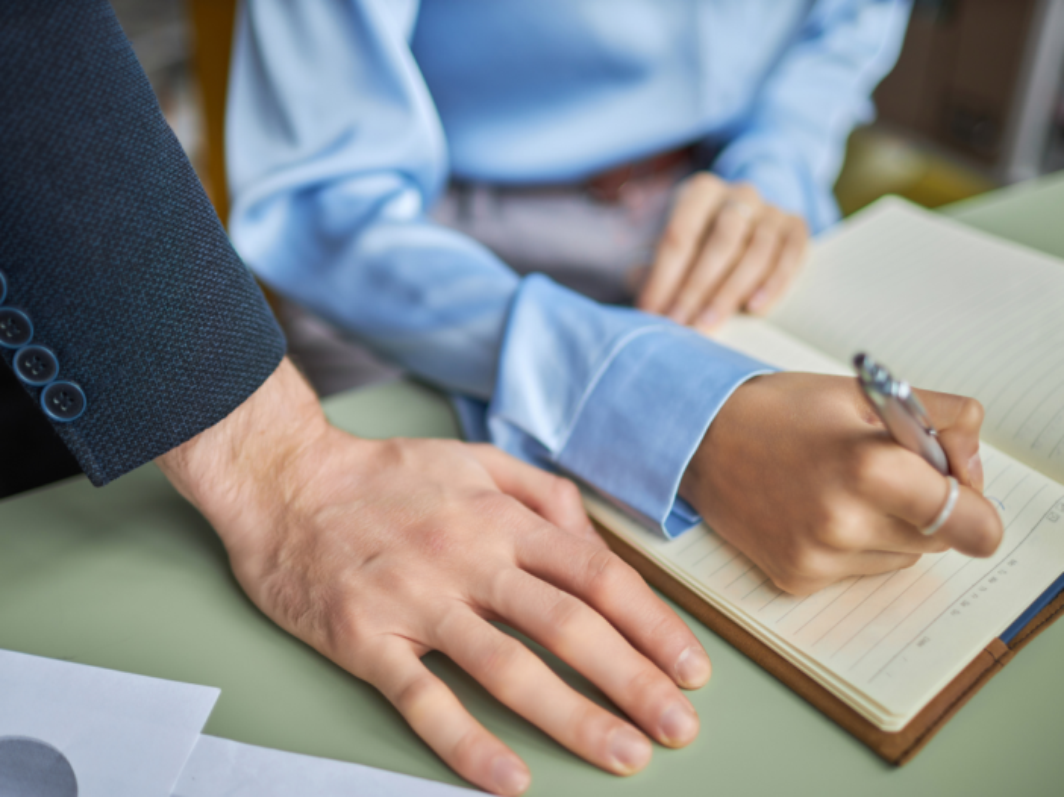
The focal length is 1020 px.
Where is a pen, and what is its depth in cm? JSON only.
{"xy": [901, 411], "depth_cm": 41.8}
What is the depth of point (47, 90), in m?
0.427
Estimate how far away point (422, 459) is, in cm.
53.3
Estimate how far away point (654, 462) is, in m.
0.524
